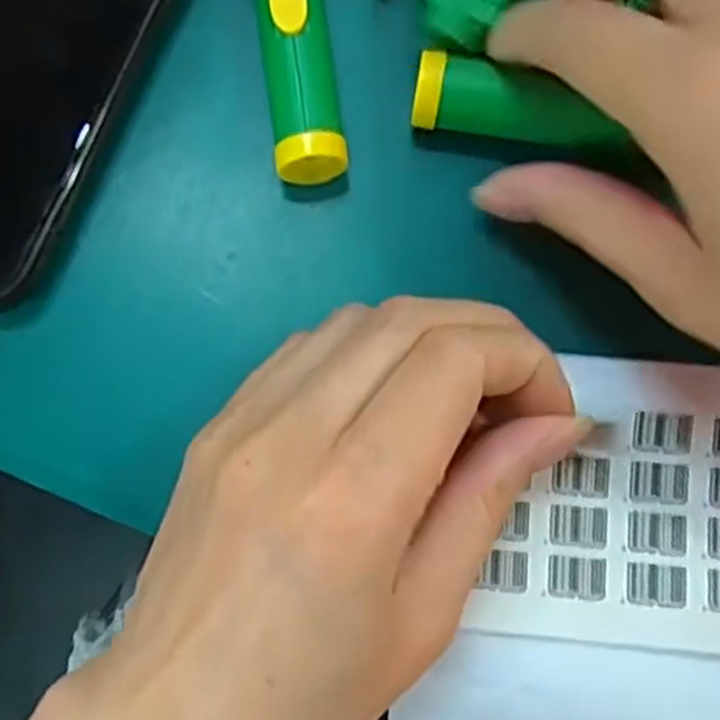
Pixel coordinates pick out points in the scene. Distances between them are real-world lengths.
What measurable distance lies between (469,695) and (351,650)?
61 millimetres

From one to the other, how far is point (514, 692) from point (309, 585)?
8.3cm

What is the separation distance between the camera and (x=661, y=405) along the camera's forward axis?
0.23 metres

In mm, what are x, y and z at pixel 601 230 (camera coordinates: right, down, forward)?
(56, -30, 205)

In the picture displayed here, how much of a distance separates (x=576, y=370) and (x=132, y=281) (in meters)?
0.12

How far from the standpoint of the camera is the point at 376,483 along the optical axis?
16.8 cm

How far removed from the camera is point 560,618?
221 millimetres

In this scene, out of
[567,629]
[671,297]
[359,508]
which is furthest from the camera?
[567,629]

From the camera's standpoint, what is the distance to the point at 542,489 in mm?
229

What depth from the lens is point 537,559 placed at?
225 millimetres

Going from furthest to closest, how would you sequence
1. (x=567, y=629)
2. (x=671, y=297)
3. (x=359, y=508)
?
(x=567, y=629), (x=671, y=297), (x=359, y=508)

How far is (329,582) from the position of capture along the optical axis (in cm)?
16.8

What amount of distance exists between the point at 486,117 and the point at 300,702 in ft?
0.50

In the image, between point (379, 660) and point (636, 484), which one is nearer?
point (379, 660)

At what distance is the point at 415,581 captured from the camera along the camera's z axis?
0.632 feet

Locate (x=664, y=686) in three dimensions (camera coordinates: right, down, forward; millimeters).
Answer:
(76, 82, 218)

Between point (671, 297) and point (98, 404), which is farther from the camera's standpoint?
point (98, 404)

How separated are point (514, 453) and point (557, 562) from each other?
38 mm

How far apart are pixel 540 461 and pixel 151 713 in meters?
0.11

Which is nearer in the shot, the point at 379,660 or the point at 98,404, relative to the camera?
the point at 379,660

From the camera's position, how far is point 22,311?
23.6 cm

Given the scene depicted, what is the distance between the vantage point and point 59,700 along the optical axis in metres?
0.20

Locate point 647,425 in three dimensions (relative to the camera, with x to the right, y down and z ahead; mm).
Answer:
(75, 17, 229)
